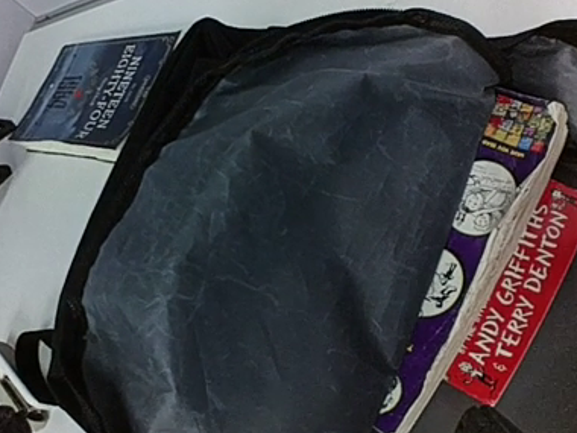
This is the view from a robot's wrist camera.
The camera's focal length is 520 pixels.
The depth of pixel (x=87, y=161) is 52 cm.
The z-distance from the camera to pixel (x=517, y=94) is 27 cm.
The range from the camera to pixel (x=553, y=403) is 25 cm.
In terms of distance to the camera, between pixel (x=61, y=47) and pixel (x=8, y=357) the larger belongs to pixel (x=61, y=47).
